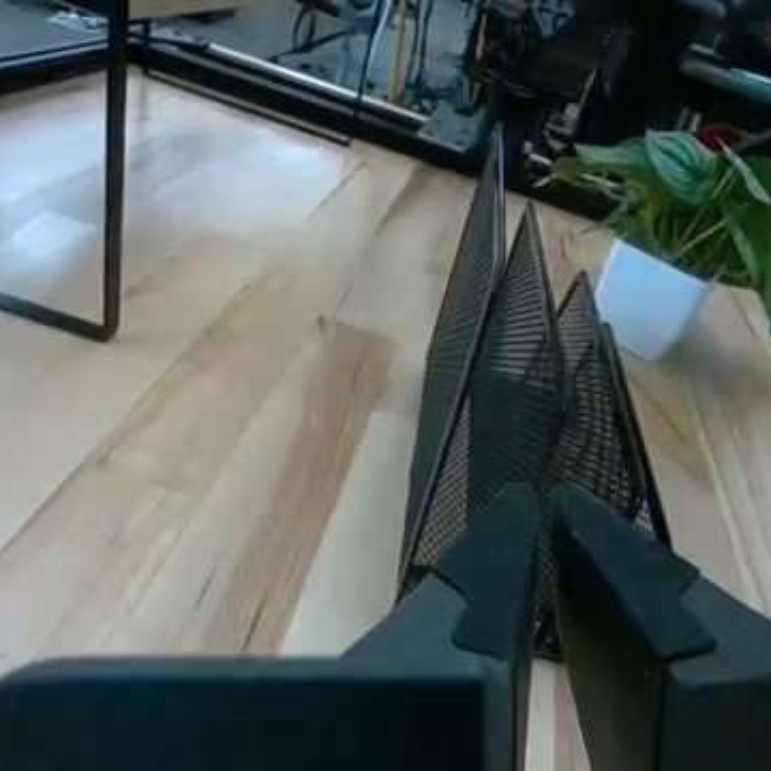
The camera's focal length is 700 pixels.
**Question:** In the left-right direction, how far is the small white plant pot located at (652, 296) from the fingers (millimetres)? Roughly is fine.
**Answer:** 107 millimeters to the right

**Question:** If the gripper moves 600 millimeters in the direction it points, is it still short of the small white plant pot, or not?
**Answer:** No

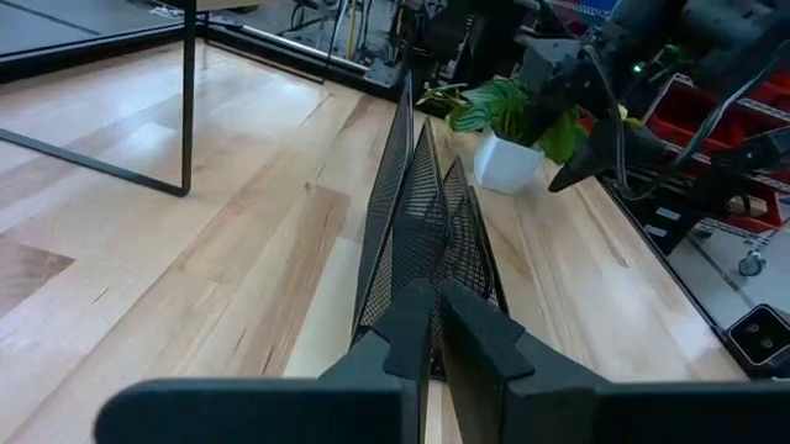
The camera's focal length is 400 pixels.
**Question:** In the left-right direction, how far is the small white plant pot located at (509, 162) from the fingers (millimetres)? Roughly is fine.
**Answer:** 128 millimeters to the right

**Question:** If the gripper moves 800 millimeters in the direction it points, is it still short of the small white plant pot, or not?
**Answer:** No

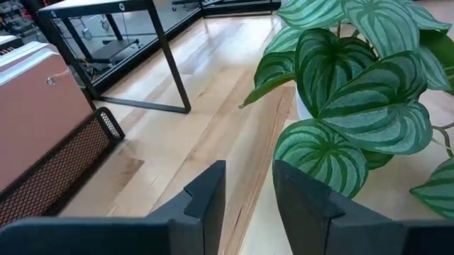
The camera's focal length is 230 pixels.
**Question:** In the left-right direction, how far is the plant from the fingers (millimetres)? Roughly is fine.
**Answer:** 70 millimeters to the right

**Question:** If the gripper moves 67 millimeters in the direction it points, is it still short of the plant, or not?
**Answer:** No

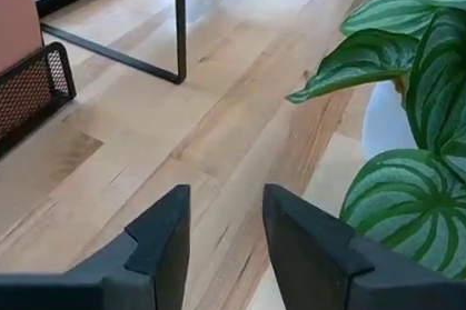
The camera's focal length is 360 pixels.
**Question:** In the left-right direction, how far is the plant from the fingers (millimetres)? Roughly is fine.
**Answer:** 86 millimeters to the right

